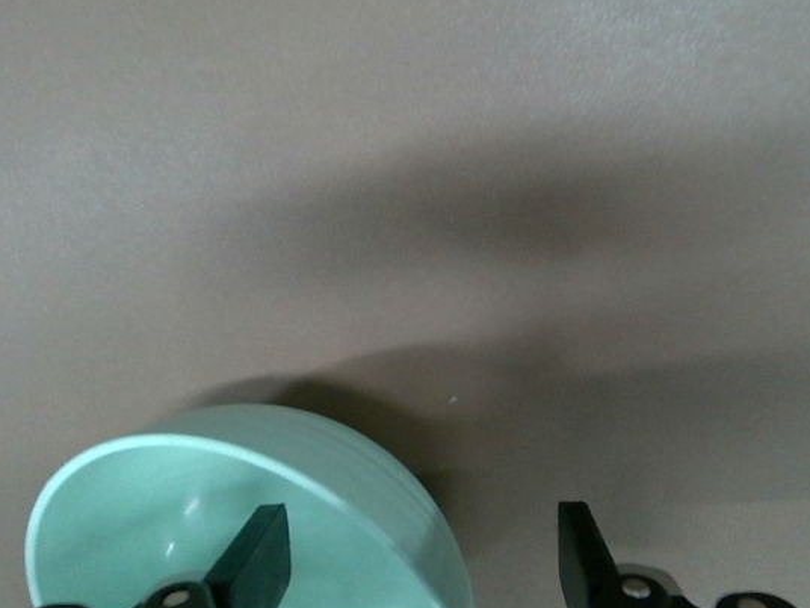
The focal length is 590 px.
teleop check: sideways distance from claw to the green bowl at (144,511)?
3.6 in left

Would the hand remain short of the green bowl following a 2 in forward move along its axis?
no

